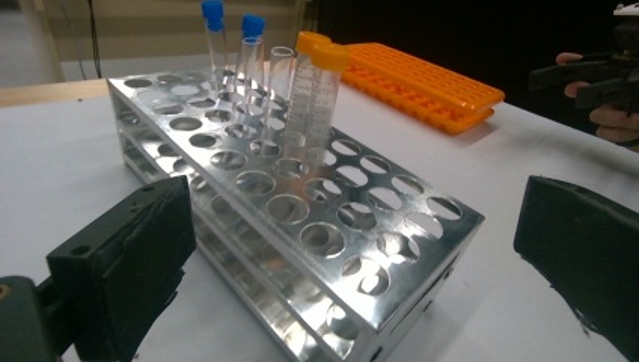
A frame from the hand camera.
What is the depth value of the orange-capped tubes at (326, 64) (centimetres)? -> The camera is 18.5 centimetres from the orange-capped tubes at (326, 64).
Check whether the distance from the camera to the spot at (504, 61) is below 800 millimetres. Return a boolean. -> False
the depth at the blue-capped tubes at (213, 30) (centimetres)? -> Somewhere near 25.0 centimetres.
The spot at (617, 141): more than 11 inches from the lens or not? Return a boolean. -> True
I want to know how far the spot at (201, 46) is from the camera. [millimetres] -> 1575 millimetres from the camera.
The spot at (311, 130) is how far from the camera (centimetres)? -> Approximately 20.0 centimetres.
